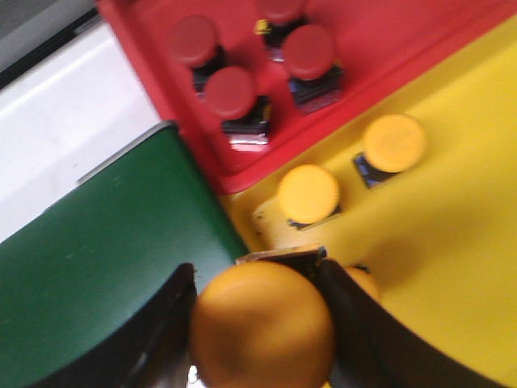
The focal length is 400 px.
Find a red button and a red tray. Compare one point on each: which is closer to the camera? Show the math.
Red button: pixel (308, 48), depth ≈ 27.0 cm
Red tray: pixel (390, 40), depth ≈ 34.2 cm
Comparison: 27.0 < 34.2
Closer: red button
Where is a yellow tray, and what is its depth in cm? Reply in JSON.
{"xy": [433, 230], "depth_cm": 30.9}
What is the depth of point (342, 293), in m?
0.094
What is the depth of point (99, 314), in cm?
27.2
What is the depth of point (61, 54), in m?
0.401
